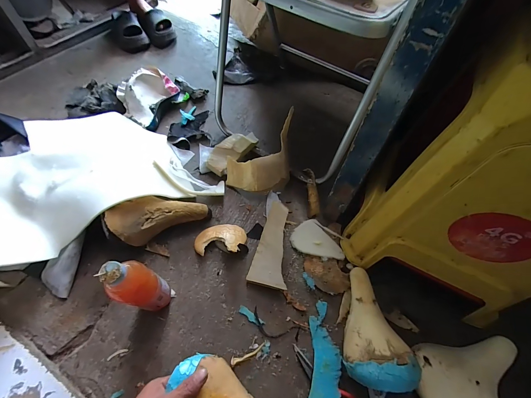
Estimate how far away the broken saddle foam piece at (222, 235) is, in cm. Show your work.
Opposite edges: (194, 243), (247, 237)
Actual size ≈ 13.2 cm
Size in pixels = √((247 − 194)² + (243 − 237)²) = 53 px
Focal length ≈ 260 px
Distance = focal length × actual size ÷ size in pixels = 260 × 13.2 ÷ 53 = 64.8 cm
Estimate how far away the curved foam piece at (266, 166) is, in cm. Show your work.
Opposite edges: (293, 106), (227, 185)
Actual size ≈ 30.3 cm
Size in pixels = √((293 − 227)² + (185 − 106)²) = 103 px
Distance = focal length × actual size ÷ size in pixels = 260 × 30.3 ÷ 103 = 76.5 cm
